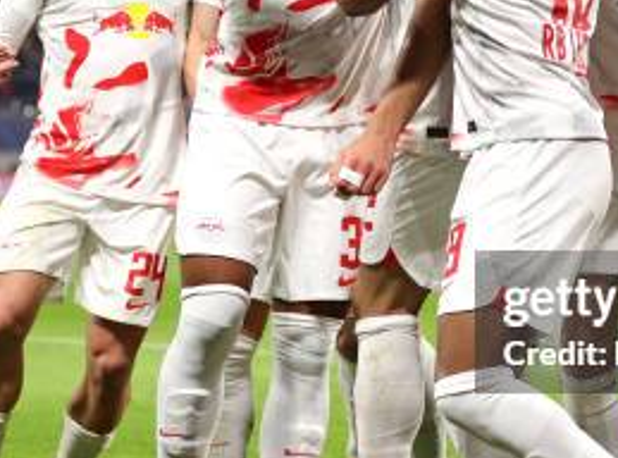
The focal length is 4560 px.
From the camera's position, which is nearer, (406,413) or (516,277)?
(516,277)

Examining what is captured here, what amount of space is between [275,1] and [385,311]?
3.25ft

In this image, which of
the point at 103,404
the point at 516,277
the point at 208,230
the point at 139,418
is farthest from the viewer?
the point at 139,418

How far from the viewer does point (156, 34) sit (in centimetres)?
1628

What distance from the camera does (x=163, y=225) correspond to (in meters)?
15.9

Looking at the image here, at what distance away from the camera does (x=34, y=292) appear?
1569cm

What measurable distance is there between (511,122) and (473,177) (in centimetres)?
17

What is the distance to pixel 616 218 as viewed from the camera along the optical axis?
1366 cm

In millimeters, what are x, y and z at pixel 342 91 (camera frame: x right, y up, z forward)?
(97, 400, 13307)

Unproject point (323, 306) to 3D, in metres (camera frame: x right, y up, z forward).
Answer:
(0.04, -0.22, 13.05)

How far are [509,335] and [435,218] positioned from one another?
194 cm

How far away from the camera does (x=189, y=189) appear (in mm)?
12933

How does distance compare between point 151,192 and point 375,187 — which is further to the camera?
point 151,192

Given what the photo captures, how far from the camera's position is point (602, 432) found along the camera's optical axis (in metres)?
12.9

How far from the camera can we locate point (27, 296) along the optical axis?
15.6m

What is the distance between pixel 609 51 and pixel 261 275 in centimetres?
130

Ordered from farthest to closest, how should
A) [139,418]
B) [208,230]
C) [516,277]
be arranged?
[139,418], [208,230], [516,277]

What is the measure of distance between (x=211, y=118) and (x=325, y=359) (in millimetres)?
774

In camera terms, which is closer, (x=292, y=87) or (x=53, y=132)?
(x=292, y=87)

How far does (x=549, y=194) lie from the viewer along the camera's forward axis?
10.9 m

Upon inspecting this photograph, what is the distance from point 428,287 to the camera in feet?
42.4

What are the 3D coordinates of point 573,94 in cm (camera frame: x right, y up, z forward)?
(65, 33, 1121)

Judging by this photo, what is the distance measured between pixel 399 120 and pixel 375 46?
182 centimetres
